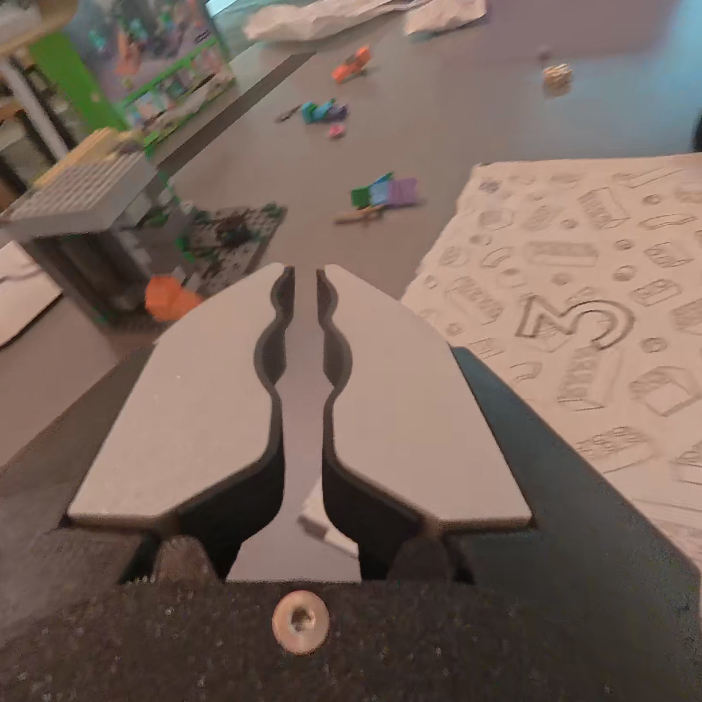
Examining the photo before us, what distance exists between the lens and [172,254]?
0.825 ft

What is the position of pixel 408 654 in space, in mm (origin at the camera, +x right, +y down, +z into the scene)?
(5, 30, 51)

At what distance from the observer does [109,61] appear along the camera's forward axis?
0.449 meters

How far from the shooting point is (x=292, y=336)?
0.827ft

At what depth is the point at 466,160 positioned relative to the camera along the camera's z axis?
12.36 inches

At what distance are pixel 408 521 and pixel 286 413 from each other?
6.26 inches

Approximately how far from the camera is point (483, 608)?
0.055 meters

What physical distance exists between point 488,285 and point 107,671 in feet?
0.681

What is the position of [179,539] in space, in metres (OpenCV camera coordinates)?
(-0.023, 0.024, 0.061)

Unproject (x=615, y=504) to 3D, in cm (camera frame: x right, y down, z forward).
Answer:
(3.7, 2.1, 7.2)

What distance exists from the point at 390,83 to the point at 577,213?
288 mm

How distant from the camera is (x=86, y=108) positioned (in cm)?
48.3

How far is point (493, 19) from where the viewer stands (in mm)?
463

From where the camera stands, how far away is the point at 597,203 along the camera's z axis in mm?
238

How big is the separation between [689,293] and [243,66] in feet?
2.171

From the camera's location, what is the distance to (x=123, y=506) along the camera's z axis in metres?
0.064

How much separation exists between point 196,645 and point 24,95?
0.475 metres
